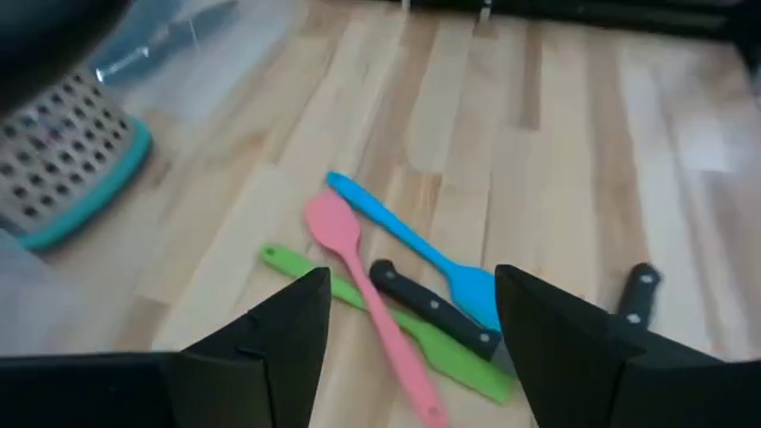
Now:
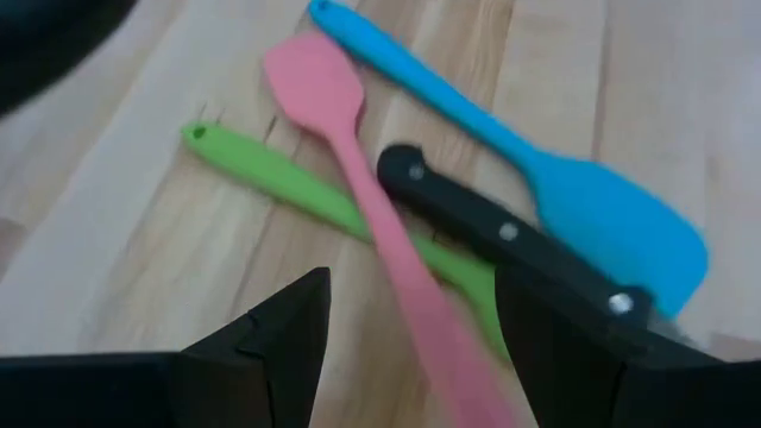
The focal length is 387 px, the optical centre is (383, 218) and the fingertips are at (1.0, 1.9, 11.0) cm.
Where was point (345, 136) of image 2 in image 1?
[351, 253]
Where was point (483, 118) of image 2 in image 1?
[424, 244]
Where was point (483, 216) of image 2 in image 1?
[421, 296]
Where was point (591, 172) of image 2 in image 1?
[479, 274]
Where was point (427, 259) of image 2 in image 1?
[396, 319]
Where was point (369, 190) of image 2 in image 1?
[364, 283]
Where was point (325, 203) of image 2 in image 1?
[341, 291]
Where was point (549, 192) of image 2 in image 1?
[458, 284]
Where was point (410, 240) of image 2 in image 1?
[386, 309]
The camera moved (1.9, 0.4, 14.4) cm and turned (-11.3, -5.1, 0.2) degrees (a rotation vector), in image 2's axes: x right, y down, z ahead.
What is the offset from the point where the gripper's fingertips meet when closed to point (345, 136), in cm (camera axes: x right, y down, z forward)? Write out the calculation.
In image 1: (351, 253)
Lens distortion: small
With the camera's turn undone = (351, 253) rotated by (11.3, 5.1, -0.2) degrees = (386, 176)
Disparity in x = 386 - 345 = 41 px
Pixels from centre = 386 - 383 = 3 px
Depth = (focal length · move right - pixels from centre · move ahead) / disparity = (387 · 1.9 - 3 · 14.4) / 41 = (735.3 - 43.2) / 41 = 692.1 / 41 = 16.9 cm
Right of the camera = (x - centre x) · depth / focal length = (345 - 383) · 16.9 / 387 = -1.7 cm
Down from the camera = (y - centre y) · depth / focal length = (136 - 218) · 16.9 / 387 = -3.6 cm
Offset = (right, down, depth) - fingertips = (-1.7, -3.6, 16.9) - (1.0, 1.9, 11.0) = (-2.7, -5.5, 5.9) cm
If I closed now, would that point be between the fingertips? no
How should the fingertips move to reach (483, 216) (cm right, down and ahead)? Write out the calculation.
In image 1: (421, 296)
Lens distortion: small, but the parallax is too slight for a reliable depth
Depth by eye ≈ 13.0 cm
Right of the camera = (x - centre x) · depth / focal length = (483 - 383) · 13.0 / 387 = 3.4 cm
Down from the camera = (y - centre y) · depth / focal length = (216 - 218) · 13.0 / 387 = -0.1 cm
Offset = (right, down, depth) - fingertips = (3.4, -0.1, 13.0) - (1.0, 1.9, 11.0) = (2.4, -2.0, 2.0) cm
If I closed now, would that point be between the fingertips? no
